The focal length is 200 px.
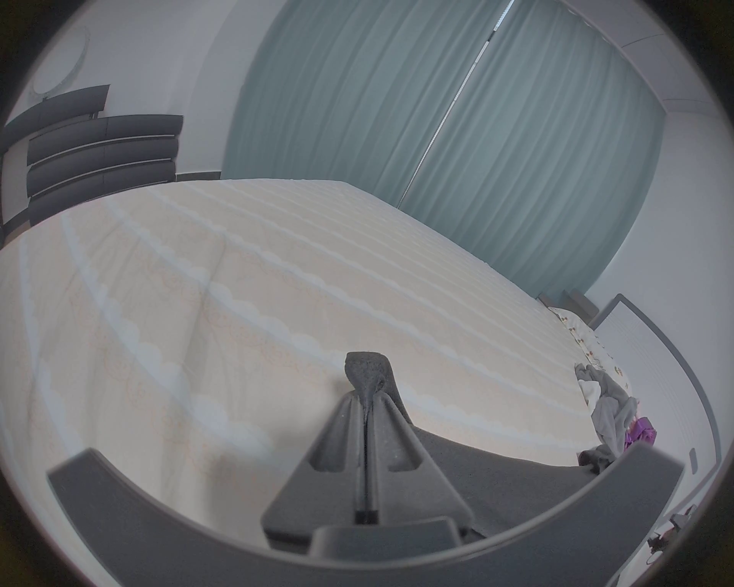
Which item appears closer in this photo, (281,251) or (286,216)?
(281,251)

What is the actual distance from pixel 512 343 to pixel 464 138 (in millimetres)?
1289

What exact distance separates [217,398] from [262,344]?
49 mm

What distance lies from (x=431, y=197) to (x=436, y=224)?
0.182m

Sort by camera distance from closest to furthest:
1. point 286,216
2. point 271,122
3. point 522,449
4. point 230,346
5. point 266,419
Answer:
point 266,419 → point 230,346 → point 522,449 → point 286,216 → point 271,122

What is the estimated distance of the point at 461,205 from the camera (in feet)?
3.829

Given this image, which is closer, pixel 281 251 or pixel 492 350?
pixel 281 251

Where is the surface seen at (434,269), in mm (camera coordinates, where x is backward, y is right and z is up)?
(-436, 157, 53)

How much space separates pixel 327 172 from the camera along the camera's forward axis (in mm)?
1307

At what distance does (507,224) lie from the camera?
3.719 feet

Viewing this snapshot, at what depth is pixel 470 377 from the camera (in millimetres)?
198

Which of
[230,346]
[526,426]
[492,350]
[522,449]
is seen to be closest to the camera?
[230,346]

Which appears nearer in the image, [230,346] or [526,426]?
[230,346]

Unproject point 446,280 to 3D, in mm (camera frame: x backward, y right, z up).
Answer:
(-419, 178, 29)

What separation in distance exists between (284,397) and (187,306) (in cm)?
10.2

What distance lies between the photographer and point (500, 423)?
0.522 feet

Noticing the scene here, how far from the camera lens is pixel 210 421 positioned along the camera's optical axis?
0.079 m

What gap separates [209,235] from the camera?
7.57 inches

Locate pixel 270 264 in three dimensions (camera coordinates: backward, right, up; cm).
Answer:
(-20.4, -10.4, 3.2)

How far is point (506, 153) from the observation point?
36.49 inches

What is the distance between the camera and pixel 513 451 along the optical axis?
5.27 inches

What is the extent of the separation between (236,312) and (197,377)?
0.197 feet

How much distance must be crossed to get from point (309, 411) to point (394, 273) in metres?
0.253
